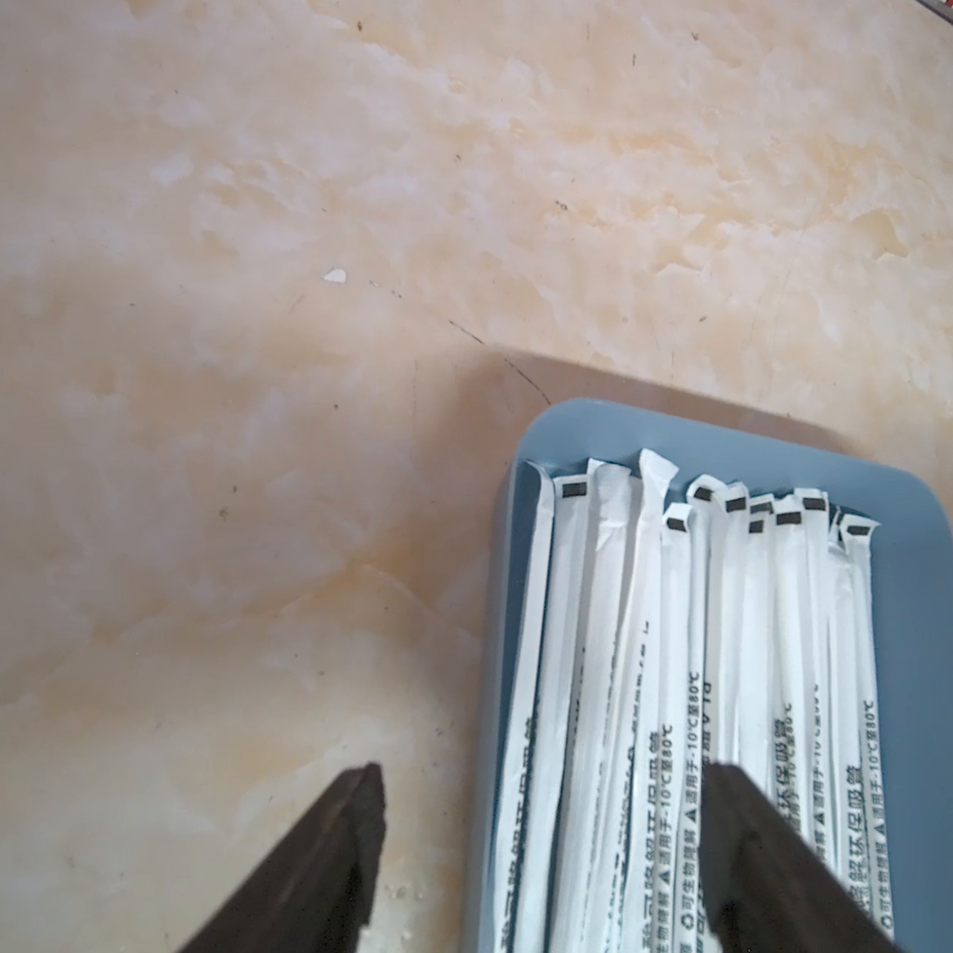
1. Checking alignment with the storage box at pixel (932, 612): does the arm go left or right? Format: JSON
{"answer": "right"}
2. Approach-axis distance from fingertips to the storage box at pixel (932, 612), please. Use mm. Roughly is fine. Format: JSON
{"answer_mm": 115}
